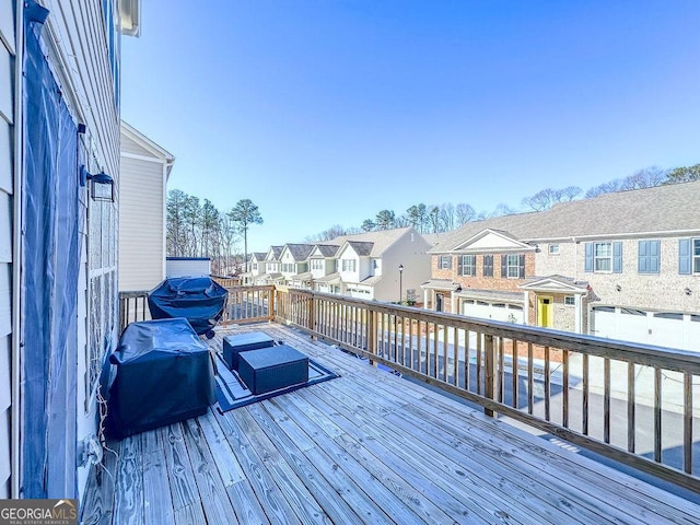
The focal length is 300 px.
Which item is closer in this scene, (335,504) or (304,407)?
(335,504)

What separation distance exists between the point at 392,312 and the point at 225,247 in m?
29.8

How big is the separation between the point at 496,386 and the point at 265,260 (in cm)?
3095

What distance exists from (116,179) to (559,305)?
51.8 feet

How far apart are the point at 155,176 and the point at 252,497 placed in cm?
867

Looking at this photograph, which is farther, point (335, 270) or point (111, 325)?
point (335, 270)

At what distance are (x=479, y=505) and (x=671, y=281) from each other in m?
14.3

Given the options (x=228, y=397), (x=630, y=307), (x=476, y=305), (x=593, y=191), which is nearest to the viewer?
(x=228, y=397)

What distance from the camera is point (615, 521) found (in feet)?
5.40

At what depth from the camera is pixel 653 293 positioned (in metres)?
11.4

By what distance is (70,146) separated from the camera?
133 cm

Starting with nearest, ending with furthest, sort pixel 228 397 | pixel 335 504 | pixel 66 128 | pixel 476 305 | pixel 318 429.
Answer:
pixel 66 128
pixel 335 504
pixel 318 429
pixel 228 397
pixel 476 305

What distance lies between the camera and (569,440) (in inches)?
87.9

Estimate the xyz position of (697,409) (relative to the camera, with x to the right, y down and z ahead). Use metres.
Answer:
(9.58, 4.06, 8.38)

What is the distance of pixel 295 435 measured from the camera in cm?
249

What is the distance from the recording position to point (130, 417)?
238 cm

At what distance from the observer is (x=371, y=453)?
2256 mm

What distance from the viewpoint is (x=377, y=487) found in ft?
6.28

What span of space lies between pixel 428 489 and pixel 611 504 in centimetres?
104

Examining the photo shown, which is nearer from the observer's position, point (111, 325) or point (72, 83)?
point (72, 83)

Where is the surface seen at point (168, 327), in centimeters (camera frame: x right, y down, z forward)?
(-202, 73, 340)

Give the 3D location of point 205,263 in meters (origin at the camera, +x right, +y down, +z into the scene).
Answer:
(-4.42, 0.02, 9.26)

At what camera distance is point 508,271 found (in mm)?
15641
